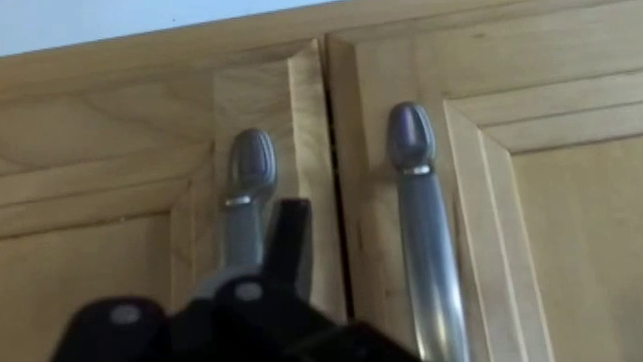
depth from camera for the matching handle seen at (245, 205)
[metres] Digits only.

0.206

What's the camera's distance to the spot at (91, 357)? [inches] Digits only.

3.9

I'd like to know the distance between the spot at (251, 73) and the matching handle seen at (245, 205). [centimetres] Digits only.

6.2

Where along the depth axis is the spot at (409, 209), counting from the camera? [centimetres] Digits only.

19.8

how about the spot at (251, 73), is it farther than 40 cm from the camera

Nope.

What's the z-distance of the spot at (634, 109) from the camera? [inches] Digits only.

8.8

